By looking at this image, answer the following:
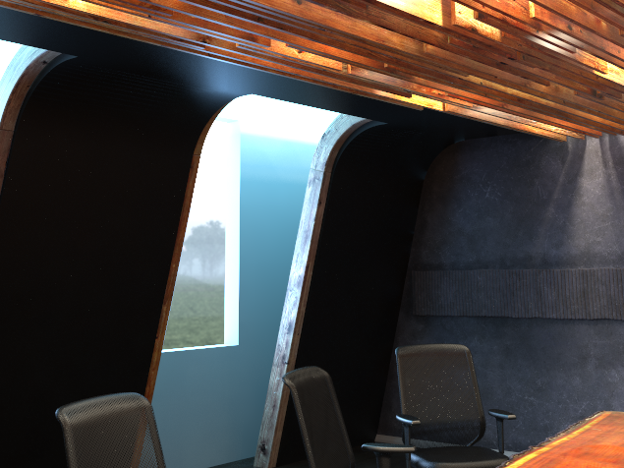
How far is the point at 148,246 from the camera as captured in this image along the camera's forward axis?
6679 mm

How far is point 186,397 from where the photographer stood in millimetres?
8288

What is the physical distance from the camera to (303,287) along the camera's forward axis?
8.20m

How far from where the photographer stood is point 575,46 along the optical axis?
4.65 metres

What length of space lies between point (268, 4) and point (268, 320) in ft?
18.5

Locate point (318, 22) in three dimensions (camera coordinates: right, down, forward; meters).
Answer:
(0.03, -1.03, 4.12)

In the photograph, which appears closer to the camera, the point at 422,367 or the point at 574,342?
the point at 422,367

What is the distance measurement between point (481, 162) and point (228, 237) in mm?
2695

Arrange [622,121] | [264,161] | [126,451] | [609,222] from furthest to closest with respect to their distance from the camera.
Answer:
1. [264,161]
2. [609,222]
3. [622,121]
4. [126,451]

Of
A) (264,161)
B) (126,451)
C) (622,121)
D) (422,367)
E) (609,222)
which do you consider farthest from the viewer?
(264,161)

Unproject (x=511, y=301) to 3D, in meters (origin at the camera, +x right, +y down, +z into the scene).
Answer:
(1.93, 0.63, 8.62)

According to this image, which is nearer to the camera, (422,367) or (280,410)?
(422,367)

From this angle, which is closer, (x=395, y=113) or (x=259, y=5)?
(x=259, y=5)

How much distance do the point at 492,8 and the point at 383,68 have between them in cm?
127

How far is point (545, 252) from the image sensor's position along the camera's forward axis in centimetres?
840

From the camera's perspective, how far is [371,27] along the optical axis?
4.46 meters

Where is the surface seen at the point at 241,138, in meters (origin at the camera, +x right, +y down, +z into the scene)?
(-0.73, -0.99, 8.92)

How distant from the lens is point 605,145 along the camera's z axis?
26.3 feet

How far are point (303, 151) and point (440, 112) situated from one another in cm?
272

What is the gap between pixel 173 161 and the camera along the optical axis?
21.8 ft

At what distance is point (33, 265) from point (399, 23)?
10.3ft

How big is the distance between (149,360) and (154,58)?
8.72 ft

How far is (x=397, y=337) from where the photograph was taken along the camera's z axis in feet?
31.2
